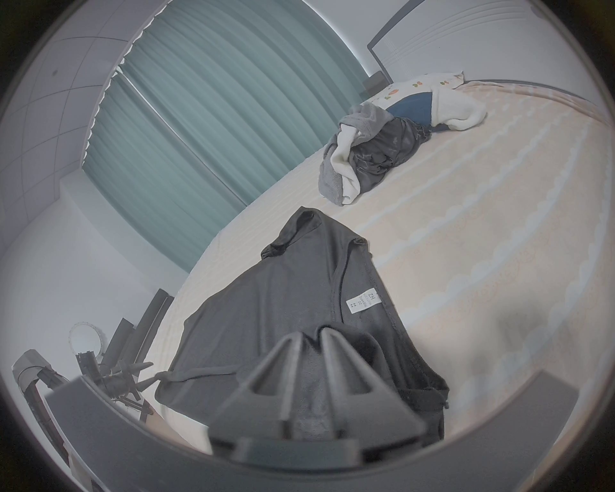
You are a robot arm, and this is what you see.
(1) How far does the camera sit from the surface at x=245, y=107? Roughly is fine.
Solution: around 1136mm
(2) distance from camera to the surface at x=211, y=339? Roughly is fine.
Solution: around 299mm
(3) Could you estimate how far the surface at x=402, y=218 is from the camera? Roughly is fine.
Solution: around 208mm
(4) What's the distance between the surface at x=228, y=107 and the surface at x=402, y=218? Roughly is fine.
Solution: around 1706mm
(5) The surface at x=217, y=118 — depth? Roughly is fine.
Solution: around 1160mm
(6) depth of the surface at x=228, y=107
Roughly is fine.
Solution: around 1116mm
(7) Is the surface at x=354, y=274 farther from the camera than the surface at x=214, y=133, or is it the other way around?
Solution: the surface at x=214, y=133
